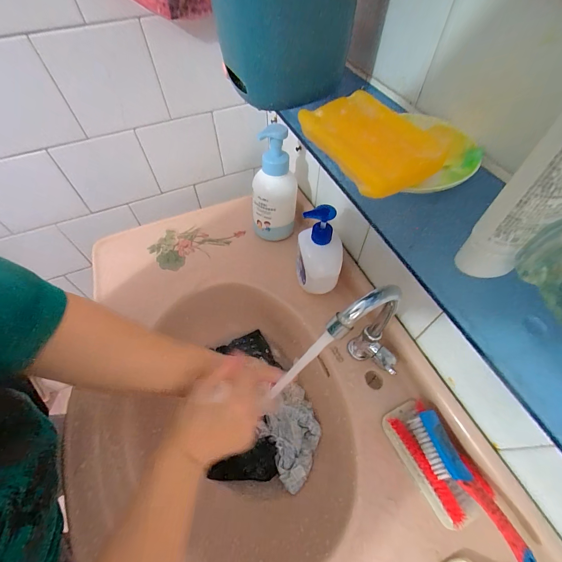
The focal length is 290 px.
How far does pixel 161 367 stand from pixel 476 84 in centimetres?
39.9

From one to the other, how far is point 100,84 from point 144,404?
1.628 feet

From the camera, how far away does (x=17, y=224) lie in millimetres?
562

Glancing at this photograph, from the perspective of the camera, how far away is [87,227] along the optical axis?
63.5 cm

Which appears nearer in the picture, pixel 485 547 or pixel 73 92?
pixel 485 547

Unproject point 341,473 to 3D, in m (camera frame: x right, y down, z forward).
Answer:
(0.082, 0.260, 0.390)

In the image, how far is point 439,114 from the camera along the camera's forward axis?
261 millimetres

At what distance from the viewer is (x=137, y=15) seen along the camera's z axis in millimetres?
402

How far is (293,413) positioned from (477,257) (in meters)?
0.39

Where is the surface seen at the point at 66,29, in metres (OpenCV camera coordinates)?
(-0.295, -0.347, 0.397)

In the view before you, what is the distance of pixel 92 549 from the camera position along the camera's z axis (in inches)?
12.17

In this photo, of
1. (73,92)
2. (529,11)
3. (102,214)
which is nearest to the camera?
(529,11)

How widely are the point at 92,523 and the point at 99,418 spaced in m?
0.11

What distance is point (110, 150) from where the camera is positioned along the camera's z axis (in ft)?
1.78

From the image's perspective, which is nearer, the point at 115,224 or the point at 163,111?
the point at 163,111

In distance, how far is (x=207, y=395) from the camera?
0.30 m

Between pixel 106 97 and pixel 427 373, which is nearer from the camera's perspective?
pixel 427 373

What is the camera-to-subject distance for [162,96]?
1.682 feet

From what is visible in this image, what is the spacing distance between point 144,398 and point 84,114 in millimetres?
471

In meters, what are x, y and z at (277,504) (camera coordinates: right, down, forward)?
(-0.004, 0.317, 0.408)

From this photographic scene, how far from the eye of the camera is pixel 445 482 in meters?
0.34

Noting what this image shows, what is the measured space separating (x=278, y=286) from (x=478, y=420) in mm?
337

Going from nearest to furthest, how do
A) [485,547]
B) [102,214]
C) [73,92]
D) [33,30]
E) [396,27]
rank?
[396,27], [485,547], [33,30], [73,92], [102,214]
